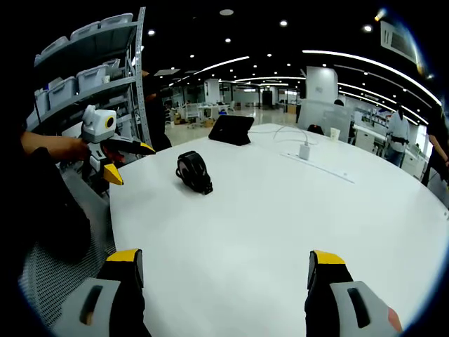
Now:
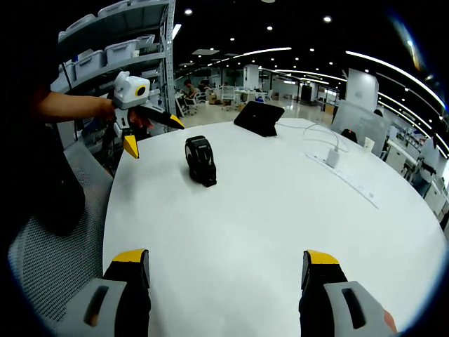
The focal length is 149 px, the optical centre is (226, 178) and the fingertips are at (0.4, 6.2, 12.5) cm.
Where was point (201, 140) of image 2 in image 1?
[193, 154]
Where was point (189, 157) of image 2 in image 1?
[183, 171]
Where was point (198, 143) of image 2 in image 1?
[191, 157]
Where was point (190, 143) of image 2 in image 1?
[184, 158]
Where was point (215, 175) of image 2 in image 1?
[210, 183]
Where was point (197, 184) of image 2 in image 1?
[195, 194]
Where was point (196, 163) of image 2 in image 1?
[193, 175]
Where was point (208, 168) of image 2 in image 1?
[204, 178]
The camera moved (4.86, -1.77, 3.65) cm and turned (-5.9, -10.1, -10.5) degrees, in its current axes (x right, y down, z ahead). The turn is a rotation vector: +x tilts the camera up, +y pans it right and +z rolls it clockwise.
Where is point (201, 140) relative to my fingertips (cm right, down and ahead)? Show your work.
In image 1: (193, 154)
Lens distortion: small
Corrected for the turn = (193, 154) rotated by (5.9, 10.1, 10.5) degrees = (226, 135)
Shift in x = 226 - 201 = 25 px
Pixels from centre = 226 - 226 = 0 px
Depth = (focal length · move right - pixels from centre · move ahead) / shift = (149 · 4.86 - 0 · 3.65) / 25 = (724.14 - 0) / 25 = 724.14 / 25 = 29.0 cm
Right of the camera ≈ -5.0 cm
Down from the camera ≈ -7.8 cm
Offset = (right, down, depth) - fingertips = (-5.0, -7.8, 29.0) - (0.4, 6.2, 12.5) = (-5.4, -14.0, 16.5) cm
If I closed now, would that point be between the fingertips? no
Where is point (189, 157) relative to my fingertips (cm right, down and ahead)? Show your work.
In image 1: (183, 171)
Lens distortion: small
Corrected for the turn = (183, 171) rotated by (5.9, 10.1, 10.5) degrees = (213, 151)
Shift in x = 213 - 189 = 24 px
Pixels from centre = 213 - 226 = -13 px
Depth = (focal length · move right - pixels from centre · move ahead) / shift = (149 · 4.86 - (-13) · 3.65) / 24 = (724.14 - (-47.45)) / 24 = 771.59 / 24 = 32.1 cm
Right of the camera ≈ -8.3 cm
Down from the camera ≈ -4.7 cm
Offset = (right, down, depth) - fingertips = (-8.3, -4.7, 32.1) - (0.4, 6.2, 12.5) = (-8.7, -10.9, 19.6) cm
If I closed now, would that point be between the fingertips? no
